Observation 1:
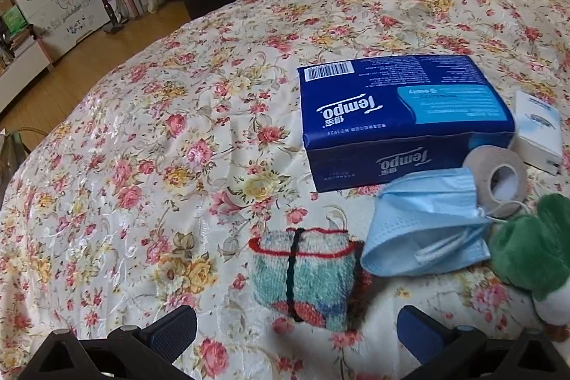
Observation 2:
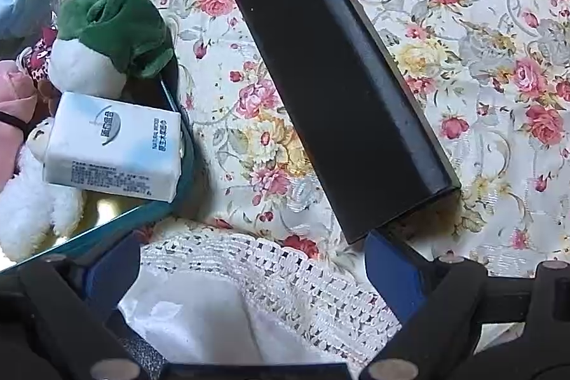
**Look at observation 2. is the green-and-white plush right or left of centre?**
left

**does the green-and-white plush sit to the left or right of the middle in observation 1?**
right

